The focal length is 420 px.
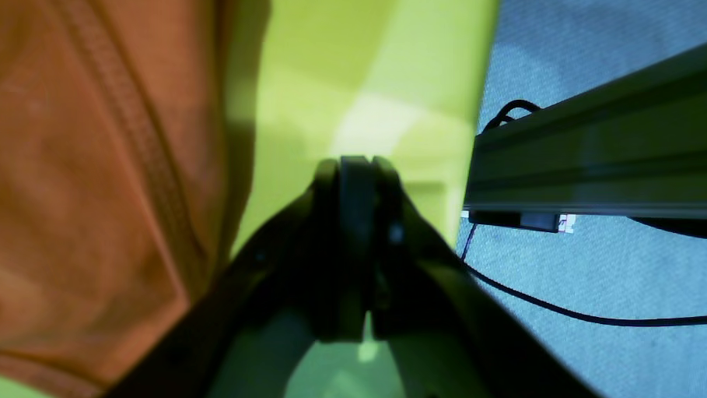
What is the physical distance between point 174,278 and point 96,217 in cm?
2.8

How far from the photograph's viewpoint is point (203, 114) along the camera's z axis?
0.387ft

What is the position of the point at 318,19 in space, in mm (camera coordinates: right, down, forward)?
(-10, -51, 125)

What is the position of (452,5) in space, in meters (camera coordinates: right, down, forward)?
(0.030, -0.058, 0.131)

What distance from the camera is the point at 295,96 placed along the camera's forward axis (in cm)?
12.3

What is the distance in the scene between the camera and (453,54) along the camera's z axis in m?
0.131

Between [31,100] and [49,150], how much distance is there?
0.047ft

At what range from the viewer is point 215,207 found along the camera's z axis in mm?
119

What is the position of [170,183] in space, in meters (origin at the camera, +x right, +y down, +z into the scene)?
(-0.050, -0.004, 0.116)

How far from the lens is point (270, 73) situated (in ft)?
0.404

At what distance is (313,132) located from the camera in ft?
0.404

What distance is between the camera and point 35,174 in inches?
4.56

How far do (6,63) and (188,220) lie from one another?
6.4 cm

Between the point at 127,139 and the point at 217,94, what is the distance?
0.089 ft

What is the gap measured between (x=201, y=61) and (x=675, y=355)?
1.038m

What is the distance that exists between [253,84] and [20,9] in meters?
0.064

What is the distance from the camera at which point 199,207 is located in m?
0.118

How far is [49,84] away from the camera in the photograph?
0.116 m
